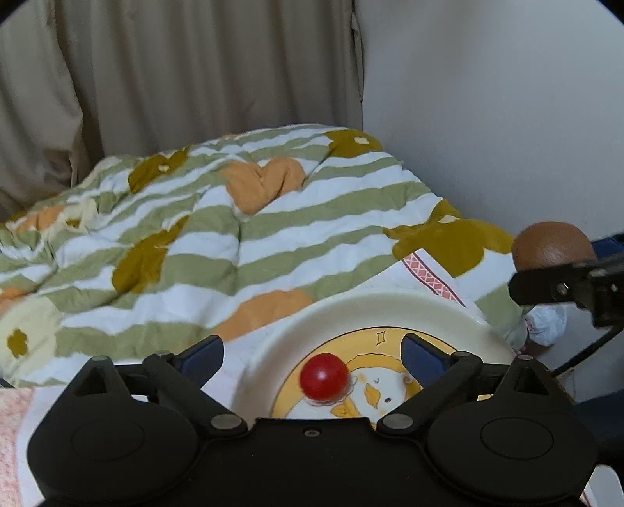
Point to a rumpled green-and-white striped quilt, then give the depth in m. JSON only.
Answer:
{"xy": [233, 233], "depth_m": 0.583}

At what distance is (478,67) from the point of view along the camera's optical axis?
1.660 feet

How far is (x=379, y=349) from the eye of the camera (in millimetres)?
207

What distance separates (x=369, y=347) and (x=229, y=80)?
113.7cm

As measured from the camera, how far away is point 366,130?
43.88 inches

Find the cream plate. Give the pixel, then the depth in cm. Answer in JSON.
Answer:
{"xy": [351, 307], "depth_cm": 21.0}

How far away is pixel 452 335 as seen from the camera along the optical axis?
0.662ft

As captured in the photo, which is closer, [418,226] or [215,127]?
[418,226]

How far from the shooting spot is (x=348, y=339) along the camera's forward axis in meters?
0.211

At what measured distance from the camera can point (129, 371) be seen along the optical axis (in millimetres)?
86

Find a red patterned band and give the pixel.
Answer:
(433, 277)

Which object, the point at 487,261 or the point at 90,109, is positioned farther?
the point at 90,109

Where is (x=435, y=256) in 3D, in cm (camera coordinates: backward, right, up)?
(-42.3, 18.9, 2.4)

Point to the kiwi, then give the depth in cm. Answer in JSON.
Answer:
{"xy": [551, 245], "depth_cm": 11.4}

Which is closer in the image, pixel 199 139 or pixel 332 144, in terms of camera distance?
pixel 332 144

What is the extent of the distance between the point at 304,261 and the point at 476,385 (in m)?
0.446

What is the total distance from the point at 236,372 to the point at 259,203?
0.509 meters

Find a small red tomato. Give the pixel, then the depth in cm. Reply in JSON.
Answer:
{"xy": [323, 376], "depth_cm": 17.5}

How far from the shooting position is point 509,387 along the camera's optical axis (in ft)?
0.224

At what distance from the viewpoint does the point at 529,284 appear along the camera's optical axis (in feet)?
0.366

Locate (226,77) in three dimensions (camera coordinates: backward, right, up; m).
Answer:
(-0.908, -0.336, 0.753)

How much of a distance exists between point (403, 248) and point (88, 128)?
117.4 centimetres
